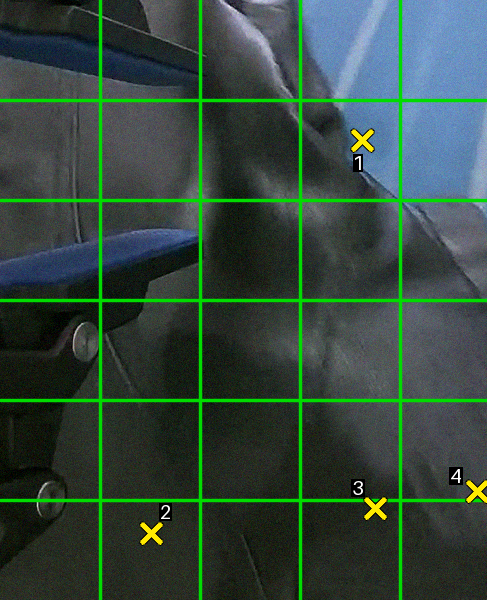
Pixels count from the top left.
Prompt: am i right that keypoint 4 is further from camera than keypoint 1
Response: No.

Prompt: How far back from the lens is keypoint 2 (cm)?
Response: It's about 18 cm away.

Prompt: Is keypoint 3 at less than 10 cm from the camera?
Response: No.

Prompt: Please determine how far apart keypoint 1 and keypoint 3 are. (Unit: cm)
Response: Around 15 cm, point to point.

